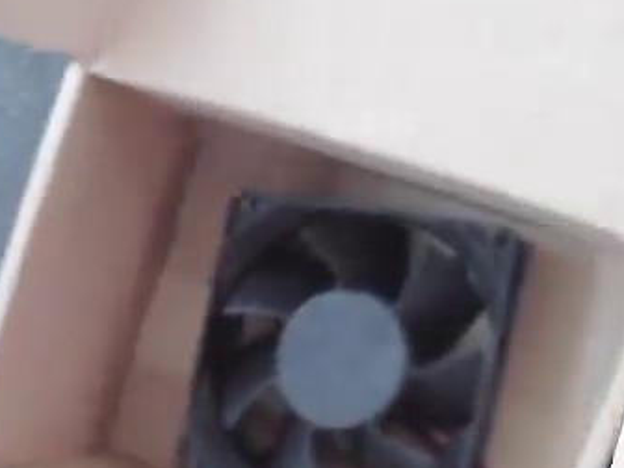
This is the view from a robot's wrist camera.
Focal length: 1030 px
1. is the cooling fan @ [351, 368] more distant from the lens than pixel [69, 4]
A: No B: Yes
B: Yes
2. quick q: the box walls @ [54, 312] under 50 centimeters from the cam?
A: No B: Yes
B: Yes
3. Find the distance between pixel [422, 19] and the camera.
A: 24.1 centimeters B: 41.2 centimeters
A: 24.1 centimeters
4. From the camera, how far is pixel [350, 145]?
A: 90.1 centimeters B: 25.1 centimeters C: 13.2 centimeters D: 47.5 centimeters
B: 25.1 centimeters
